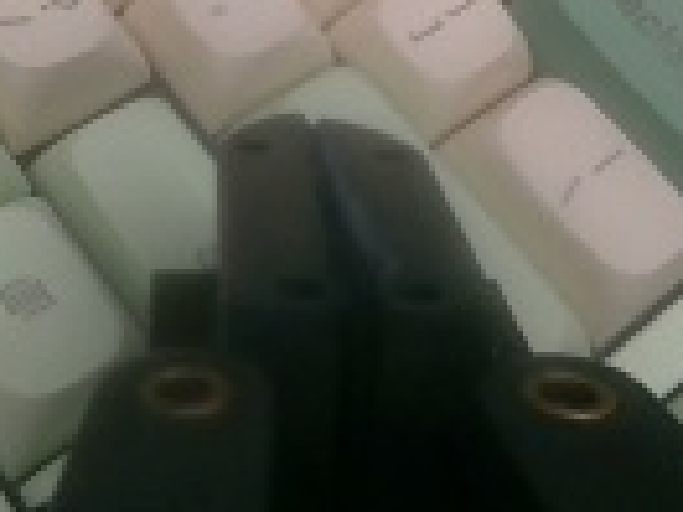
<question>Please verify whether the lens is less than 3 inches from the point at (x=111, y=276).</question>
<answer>No.</answer>
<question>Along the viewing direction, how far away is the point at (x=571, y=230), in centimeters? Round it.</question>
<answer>12 centimeters.</answer>
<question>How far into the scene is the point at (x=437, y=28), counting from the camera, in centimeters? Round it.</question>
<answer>12 centimeters.</answer>
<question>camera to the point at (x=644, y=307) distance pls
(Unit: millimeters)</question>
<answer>122 millimeters.</answer>
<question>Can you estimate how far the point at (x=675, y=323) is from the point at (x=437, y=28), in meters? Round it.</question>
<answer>0.04 meters.</answer>
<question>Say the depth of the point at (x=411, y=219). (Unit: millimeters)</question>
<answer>86 millimeters.</answer>
